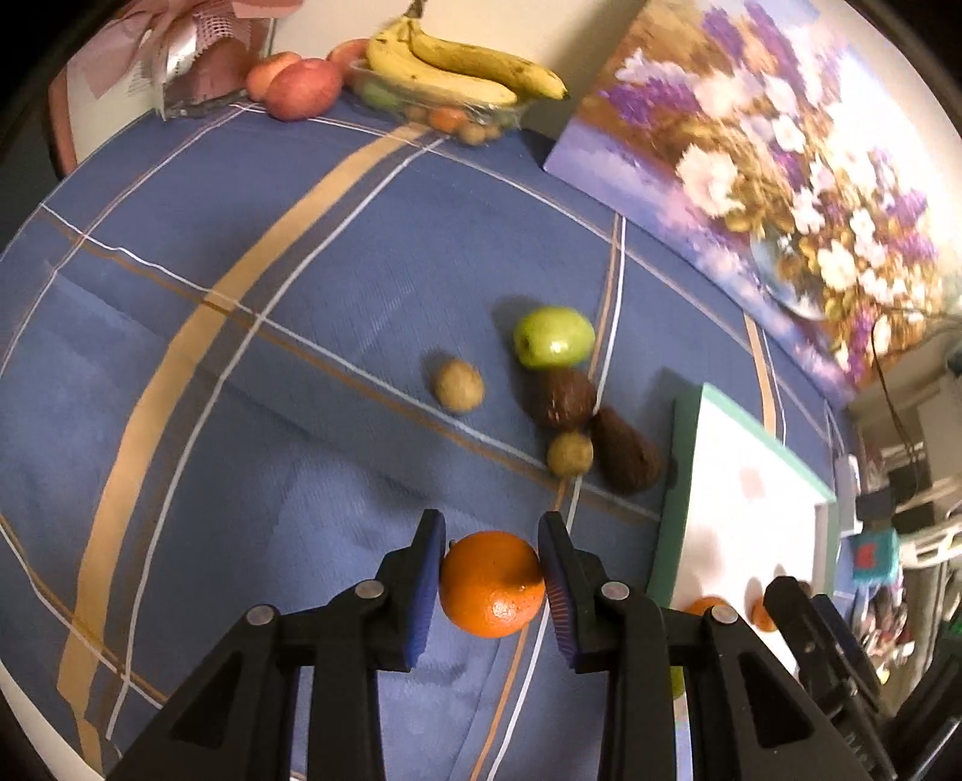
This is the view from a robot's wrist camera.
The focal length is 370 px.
In the camera's frame, with x right, y down, z forward, what is the (x, y, z) position of the flower painting in centimeters? Answer: (28.4, -22.9, 25.9)
Output the position of the green apple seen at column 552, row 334 relative to the camera: x, y, z in centimeters, axes x right, y down, z forward. Answer: (3.6, -4.7, 19.4)
